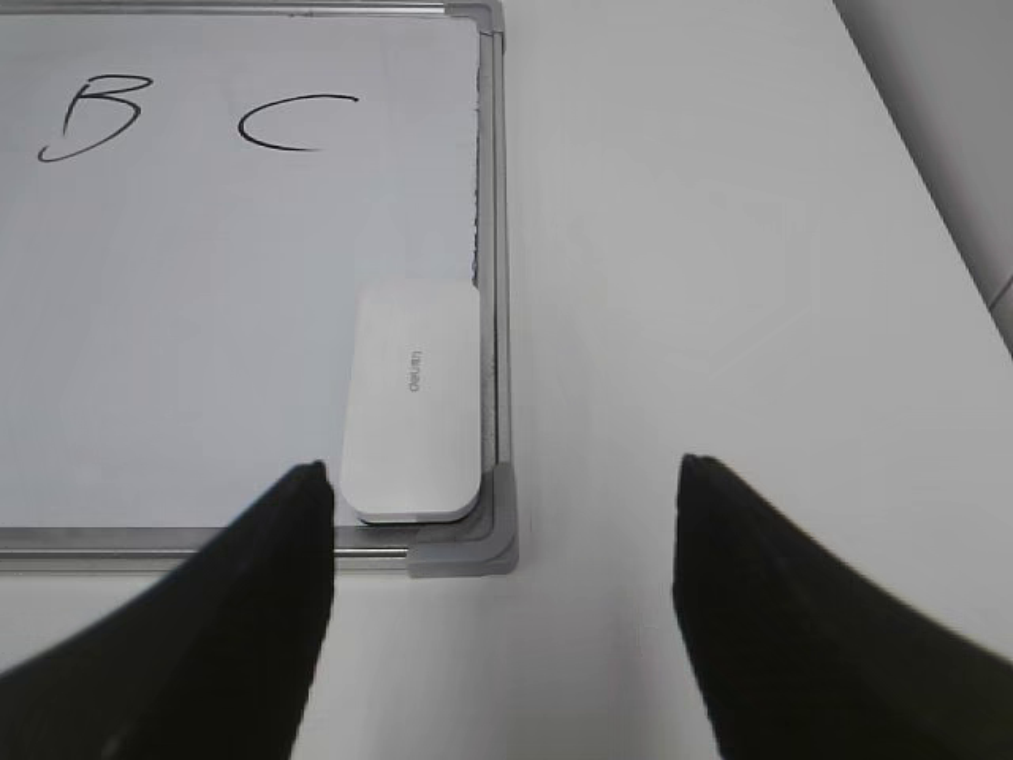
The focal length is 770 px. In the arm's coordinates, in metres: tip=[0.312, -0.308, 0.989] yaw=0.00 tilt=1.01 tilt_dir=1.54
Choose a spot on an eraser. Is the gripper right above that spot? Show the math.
Eraser: pixel (413, 401)
Spot straight below the gripper: (471, 728)
Error right in the image ≈ -0.028 m
Error up in the image ≈ 0.135 m
Image right, in the arm's axes = (cos(yaw), sin(yaw)) = (cos(0.00), sin(0.00)) = (1.000, 0.000)
Image up, in the arm's axes = (-sin(yaw), cos(yaw)) = (0.000, 1.000)
Move = error right · image right + error up · image up = -0.028 · (1.000, 0.000) + 0.135 · (0.000, 1.000) = (-0.028, 0.135) m
Goal = tip + move = (0.312, -0.308) + (-0.028, 0.135) = (0.284, -0.173) m
Length of the move = √((-0.028)² + 0.135²) = 0.138 m
Lined up (within 0.02 m)? 0.138 ≥ 0.02, so no
